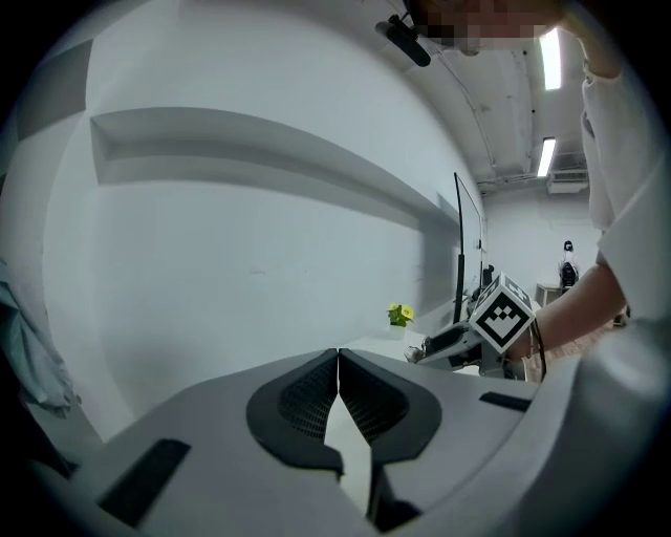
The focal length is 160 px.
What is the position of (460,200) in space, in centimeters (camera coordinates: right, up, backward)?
(83.2, 45.0, -84.8)

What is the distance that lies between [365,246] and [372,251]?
56 mm

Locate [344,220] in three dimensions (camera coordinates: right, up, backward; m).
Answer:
(0.036, 0.210, -0.680)

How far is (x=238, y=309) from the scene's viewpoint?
452 millimetres

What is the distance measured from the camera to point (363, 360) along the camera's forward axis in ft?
0.297

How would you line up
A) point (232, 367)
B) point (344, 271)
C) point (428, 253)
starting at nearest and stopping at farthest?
point (232, 367), point (344, 271), point (428, 253)

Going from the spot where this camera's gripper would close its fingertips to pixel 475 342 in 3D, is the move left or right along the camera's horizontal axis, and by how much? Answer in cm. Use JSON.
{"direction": "right", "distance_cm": 19.1}

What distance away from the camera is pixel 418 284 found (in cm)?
110.6

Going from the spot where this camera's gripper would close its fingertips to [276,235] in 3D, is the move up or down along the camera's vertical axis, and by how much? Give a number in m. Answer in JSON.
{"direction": "up", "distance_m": 0.166}

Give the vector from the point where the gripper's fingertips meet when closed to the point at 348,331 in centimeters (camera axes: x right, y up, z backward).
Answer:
(5.1, -25.1, -61.0)

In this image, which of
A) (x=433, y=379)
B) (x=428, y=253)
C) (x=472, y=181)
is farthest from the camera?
(x=472, y=181)

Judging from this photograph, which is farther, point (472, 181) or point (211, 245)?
point (472, 181)

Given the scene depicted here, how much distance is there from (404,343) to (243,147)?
94.6cm

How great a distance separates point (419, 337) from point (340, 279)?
438 millimetres

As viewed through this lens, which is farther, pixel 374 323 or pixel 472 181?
pixel 472 181

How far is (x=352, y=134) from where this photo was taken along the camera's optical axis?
493 millimetres

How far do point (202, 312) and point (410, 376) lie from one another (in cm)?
54.9

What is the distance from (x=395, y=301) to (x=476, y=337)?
0.779 meters

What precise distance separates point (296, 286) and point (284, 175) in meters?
0.413

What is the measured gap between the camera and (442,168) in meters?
1.106

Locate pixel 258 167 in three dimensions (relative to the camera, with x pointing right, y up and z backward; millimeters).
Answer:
(-267, 348, -458)

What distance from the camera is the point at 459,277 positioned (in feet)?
2.810

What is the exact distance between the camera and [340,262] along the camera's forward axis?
0.677 meters

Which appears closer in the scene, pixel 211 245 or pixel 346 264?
pixel 211 245

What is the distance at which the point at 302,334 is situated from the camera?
0.585 metres

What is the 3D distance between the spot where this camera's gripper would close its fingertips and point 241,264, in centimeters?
46.7

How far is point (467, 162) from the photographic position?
2175mm
